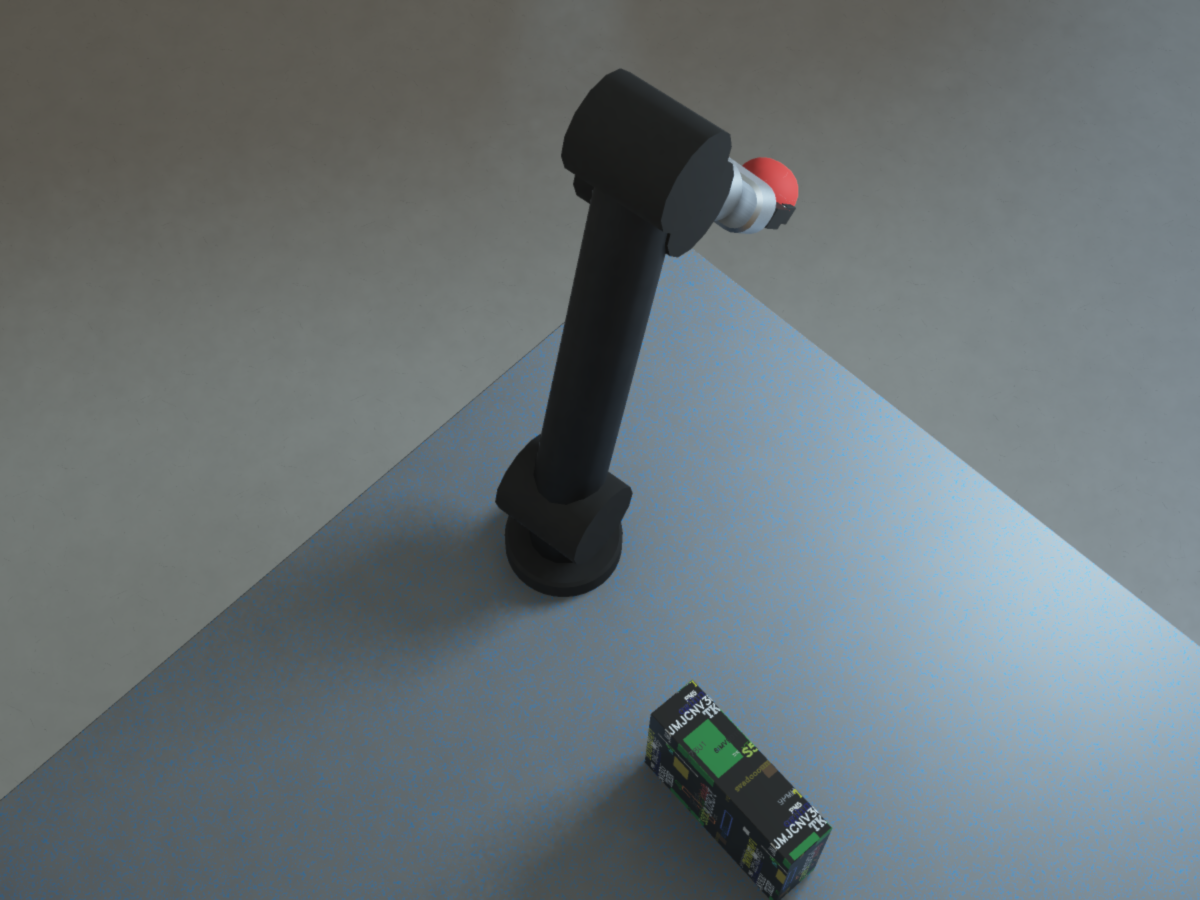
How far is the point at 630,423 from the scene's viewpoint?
2241 millimetres

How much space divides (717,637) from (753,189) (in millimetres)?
553

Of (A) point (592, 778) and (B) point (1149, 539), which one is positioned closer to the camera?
(A) point (592, 778)

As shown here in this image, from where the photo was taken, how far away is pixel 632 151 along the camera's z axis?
1593 millimetres

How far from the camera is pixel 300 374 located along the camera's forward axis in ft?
10.93

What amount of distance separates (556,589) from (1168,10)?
241.3 cm

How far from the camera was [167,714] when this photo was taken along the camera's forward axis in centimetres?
204.0

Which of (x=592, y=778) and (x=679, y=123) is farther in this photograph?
(x=592, y=778)

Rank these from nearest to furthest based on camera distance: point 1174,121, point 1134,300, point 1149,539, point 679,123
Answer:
point 679,123 < point 1149,539 < point 1134,300 < point 1174,121

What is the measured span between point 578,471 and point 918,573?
0.47 meters

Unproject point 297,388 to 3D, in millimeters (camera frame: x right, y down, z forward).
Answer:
(-565, -115, 3317)

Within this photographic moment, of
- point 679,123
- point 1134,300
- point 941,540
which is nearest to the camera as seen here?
point 679,123

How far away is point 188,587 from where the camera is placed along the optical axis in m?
3.11

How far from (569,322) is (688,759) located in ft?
1.57

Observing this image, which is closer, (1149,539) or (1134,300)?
(1149,539)

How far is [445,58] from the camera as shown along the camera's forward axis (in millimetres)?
3715

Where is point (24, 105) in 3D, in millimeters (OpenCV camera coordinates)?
(-1177, -704, 3632)

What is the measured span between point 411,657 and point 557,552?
211mm

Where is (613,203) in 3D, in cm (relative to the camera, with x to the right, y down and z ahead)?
(1.3, -22.9, 165.1)

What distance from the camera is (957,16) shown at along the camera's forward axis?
3.80 metres

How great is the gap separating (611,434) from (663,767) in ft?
1.24

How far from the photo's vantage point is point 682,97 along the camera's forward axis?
3.68m

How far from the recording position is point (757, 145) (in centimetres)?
361.9
